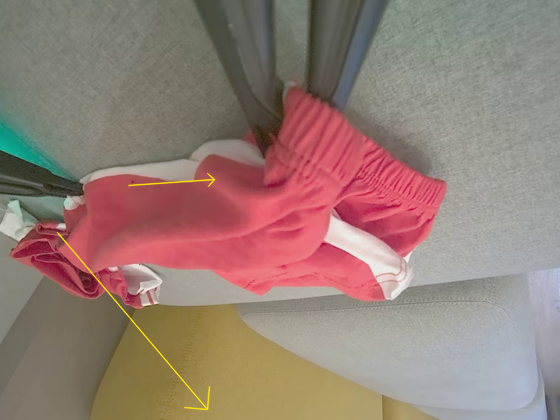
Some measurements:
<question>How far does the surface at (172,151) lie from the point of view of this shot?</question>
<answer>0.195 m</answer>
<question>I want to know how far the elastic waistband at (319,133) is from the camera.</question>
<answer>0.079 m</answer>
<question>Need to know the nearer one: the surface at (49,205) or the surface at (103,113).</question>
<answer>the surface at (103,113)</answer>
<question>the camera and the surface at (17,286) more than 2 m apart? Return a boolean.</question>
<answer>false</answer>
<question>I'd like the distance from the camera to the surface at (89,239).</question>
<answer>0.243 m</answer>
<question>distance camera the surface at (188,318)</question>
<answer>0.711 m</answer>
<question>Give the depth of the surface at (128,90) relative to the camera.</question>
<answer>0.166 m</answer>
